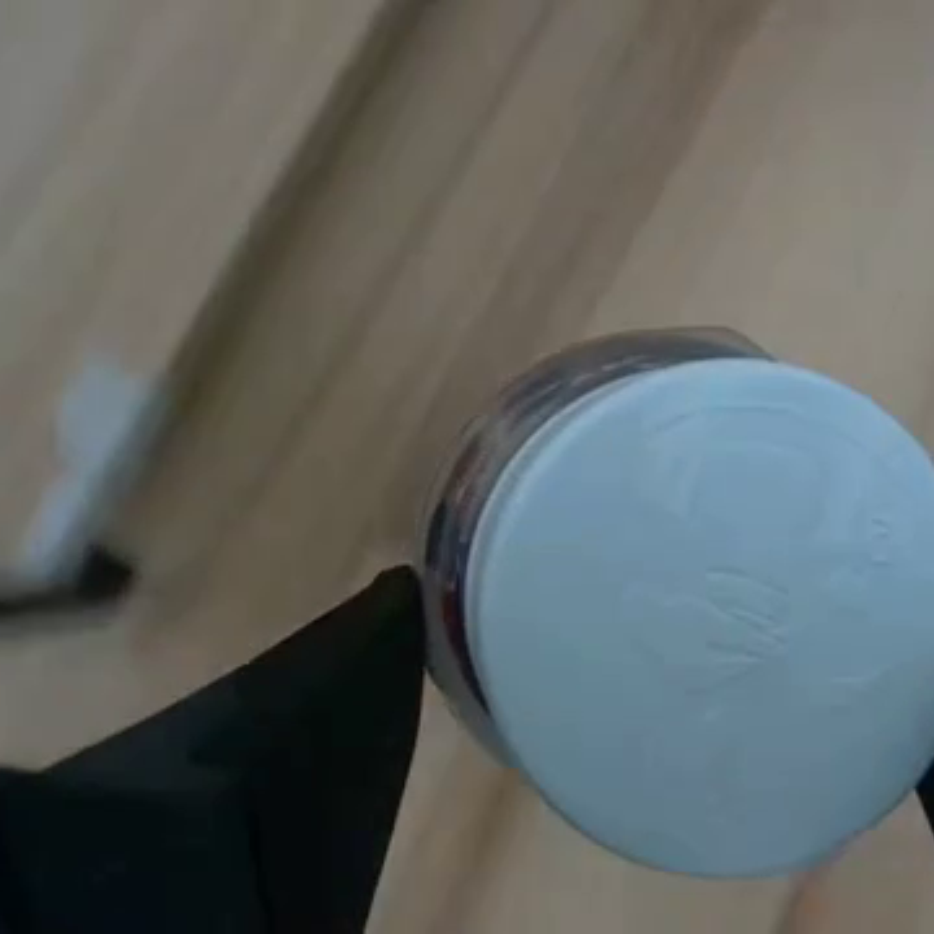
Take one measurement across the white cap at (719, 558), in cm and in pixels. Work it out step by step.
True span ~ 4.8 cm
Opposite edges: (582, 833), (813, 372)
Span in the image = sqrt((813 - 582)**2 + (833 - 372)**2) = 516 px
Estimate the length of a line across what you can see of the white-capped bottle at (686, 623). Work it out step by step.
True span ~ 4.8 cm
Opposite edges: (582, 833), (812, 371)
Span in the image = sqrt((812 - 582)**2 + (833 - 371)**2) = 516 px
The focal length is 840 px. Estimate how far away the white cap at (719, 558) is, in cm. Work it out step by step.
Distance from the camera = focal length * true span / span in the image = 840 * 4.8 / 516 = 7.8 cm
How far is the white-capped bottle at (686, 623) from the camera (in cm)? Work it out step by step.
Distance from the camera = focal length * true span / span in the image = 840 * 4.8 / 516 = 7.8 cm
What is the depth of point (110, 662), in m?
0.201
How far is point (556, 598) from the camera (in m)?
0.075
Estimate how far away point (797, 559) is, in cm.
7.8
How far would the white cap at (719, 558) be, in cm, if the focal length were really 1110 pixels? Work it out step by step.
Distance from the camera = focal length * true span / span in the image = 1110 * 4.8 / 516 = 10.3 cm
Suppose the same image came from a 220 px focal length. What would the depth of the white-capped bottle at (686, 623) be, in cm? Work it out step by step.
Distance from the camera = focal length * true span / span in the image = 220 * 4.8 / 516 = 2.0 cm
